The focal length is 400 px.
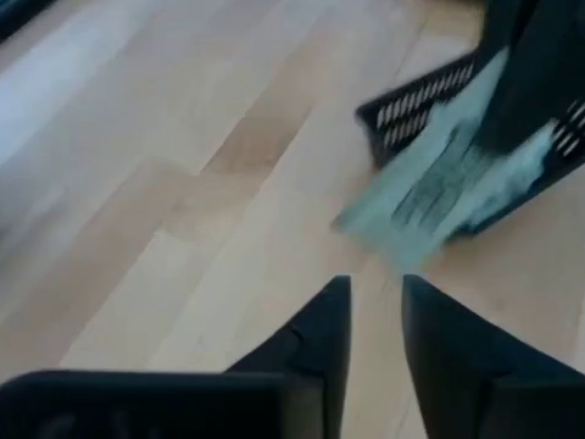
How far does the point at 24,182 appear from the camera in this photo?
31.4 centimetres

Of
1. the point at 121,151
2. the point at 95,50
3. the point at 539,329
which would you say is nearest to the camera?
the point at 539,329

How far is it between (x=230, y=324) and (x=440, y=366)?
7.76 inches

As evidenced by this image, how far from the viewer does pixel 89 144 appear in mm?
328

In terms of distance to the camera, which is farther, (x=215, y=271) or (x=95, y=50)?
(x=95, y=50)

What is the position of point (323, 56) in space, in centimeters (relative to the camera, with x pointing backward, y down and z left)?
(-36.3, -15.0, -2.9)

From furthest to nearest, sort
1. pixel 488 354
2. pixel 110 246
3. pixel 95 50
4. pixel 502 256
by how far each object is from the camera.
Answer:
1. pixel 95 50
2. pixel 110 246
3. pixel 502 256
4. pixel 488 354

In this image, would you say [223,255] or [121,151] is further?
[121,151]

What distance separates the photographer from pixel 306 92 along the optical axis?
1.127 feet

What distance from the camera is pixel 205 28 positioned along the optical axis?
0.389 meters

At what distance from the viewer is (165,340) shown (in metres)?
0.251

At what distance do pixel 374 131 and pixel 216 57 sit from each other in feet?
0.632

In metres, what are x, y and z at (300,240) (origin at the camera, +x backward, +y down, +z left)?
(-0.277, 0.015, -0.006)

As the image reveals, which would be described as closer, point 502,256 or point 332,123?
point 502,256

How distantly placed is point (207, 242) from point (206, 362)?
0.266ft

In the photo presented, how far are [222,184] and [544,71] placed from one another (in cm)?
23.9

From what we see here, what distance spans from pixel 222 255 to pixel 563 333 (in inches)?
8.98

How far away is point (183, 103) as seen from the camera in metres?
0.344

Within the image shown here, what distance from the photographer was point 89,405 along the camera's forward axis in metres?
0.037

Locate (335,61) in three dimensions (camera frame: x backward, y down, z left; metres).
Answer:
(-0.359, -0.144, -0.040)

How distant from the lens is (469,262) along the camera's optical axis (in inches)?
10.24

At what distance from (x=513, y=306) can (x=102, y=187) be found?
0.996 feet

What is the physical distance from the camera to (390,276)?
10.24 inches
